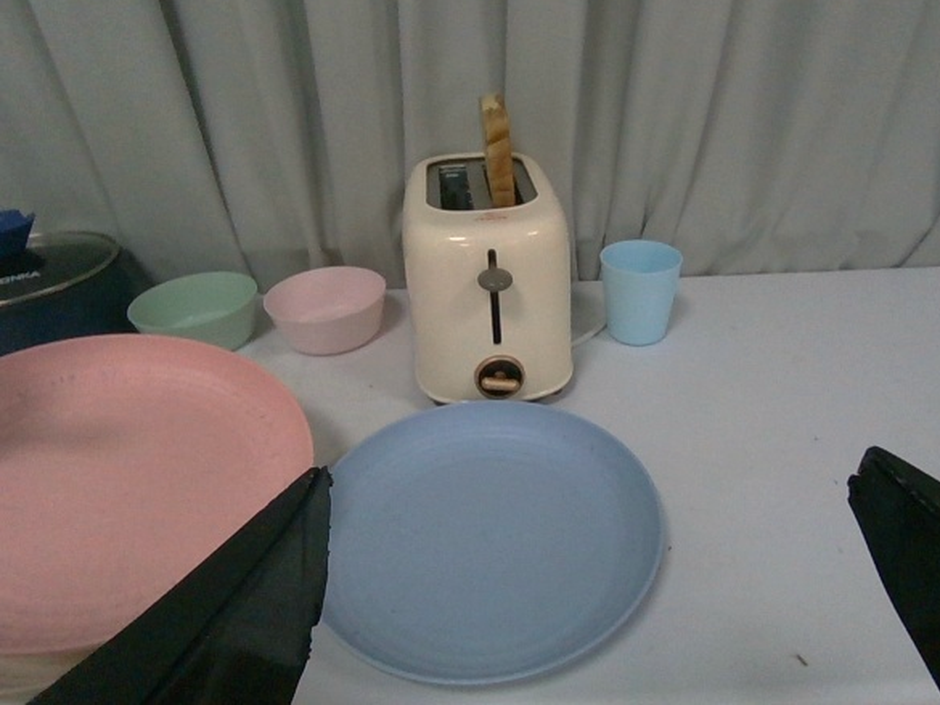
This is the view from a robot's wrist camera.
For the tool tip to get to the blue plate @ [490, 537], move it one inch left, ten inches down and eight inches forward.
